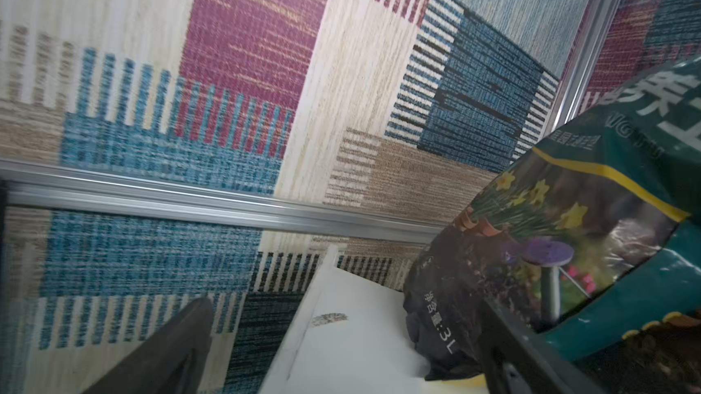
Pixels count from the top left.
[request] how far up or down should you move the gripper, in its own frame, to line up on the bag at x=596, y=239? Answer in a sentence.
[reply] In the end effector's frame, the vertical correction needed to align with the bag at x=596, y=239 is 32mm down.
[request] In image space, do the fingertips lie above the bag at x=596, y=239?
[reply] No.
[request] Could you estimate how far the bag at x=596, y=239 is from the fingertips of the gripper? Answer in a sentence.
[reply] The distance separating the bag at x=596, y=239 from the fingertips is 177mm.
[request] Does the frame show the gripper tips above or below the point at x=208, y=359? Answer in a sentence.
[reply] The gripper tips appear above the point at x=208, y=359 in the frame.
